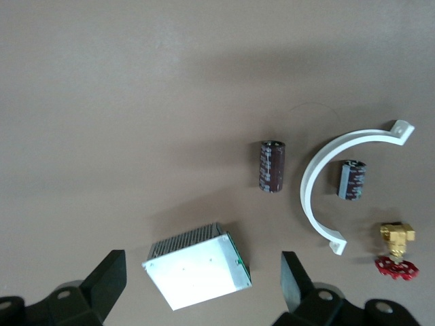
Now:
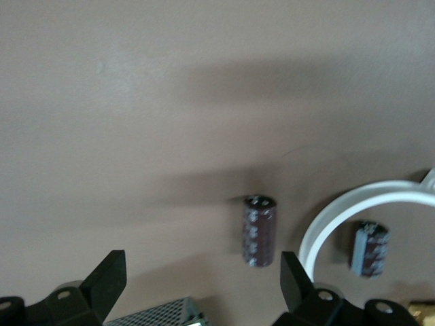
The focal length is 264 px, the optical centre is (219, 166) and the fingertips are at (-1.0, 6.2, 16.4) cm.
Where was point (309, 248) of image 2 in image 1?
[307, 182]
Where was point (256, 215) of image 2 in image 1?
[270, 152]
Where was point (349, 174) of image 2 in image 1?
[338, 124]
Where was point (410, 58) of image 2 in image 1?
[383, 36]
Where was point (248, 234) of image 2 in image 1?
[263, 167]
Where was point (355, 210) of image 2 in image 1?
[342, 148]
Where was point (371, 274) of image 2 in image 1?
[353, 196]
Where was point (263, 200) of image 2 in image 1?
[275, 142]
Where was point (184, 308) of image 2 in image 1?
[214, 228]
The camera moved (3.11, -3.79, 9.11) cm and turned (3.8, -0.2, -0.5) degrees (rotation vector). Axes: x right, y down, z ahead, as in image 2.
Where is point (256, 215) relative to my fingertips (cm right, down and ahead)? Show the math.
Same point in image 1: (270, 152)
Lens distortion: small
Without the rotation = (270, 152) rotated by (-3.8, 0.2, 0.5) degrees = (271, 170)
Disparity in y = 170 - 215 = -45 px
Pixels from centre = 170 - 166 = 4 px
Depth = (focal length * move down - pixels from centre * move ahead) / disparity = (264 * (-3.79) - 4 * 9.11) / (-45) = (-1000.56 - 36.44) / (-45) = -1037 / (-45) = 23.0 cm
Right of the camera = (x - centre x) * depth / focal length = (256 - 219) * 23.0 / 264 = 3.2 cm
Down from the camera = (y - centre y) * depth / focal length = (215 - 166) * 23.0 / 264 = 4.3 cm
From the fingertips = (right, down, depth) - fingertips = (3.2, 4.3, 23.0) - (-1.0, 6.2, 16.4) = (4.2, -1.9, 6.6) cm
Between the fingers? no
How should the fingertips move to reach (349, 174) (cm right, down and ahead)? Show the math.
Same point in image 1: (338, 124)
Lens distortion: small
Without the rotation = (338, 124) rotated by (-3.8, 0.2, 0.5) degrees = (338, 143)
Disparity in y = 143 - 174 = -31 px
Pixels from centre = 143 - 166 = -23 px
Depth = (focal length * move down - pixels from centre * move ahead) / disparity = (264 * (-3.79) - (-23) * 9.11) / (-31) = (-1000.56 - (-209.53)) / (-31) = -791.03 / (-31) = 25.5 cm
Right of the camera = (x - centre x) * depth / focal length = (349 - 219) * 25.5 / 264 = 12.6 cm
Down from the camera = (y - centre y) * depth / focal length = (174 - 166) * 25.5 / 264 = 0.8 cm
From the fingertips = (right, down, depth) - fingertips = (12.6, 0.8, 25.5) - (-1.0, 6.2, 16.4) = (13.6, -5.4, 9.1) cm
Between the fingers? no
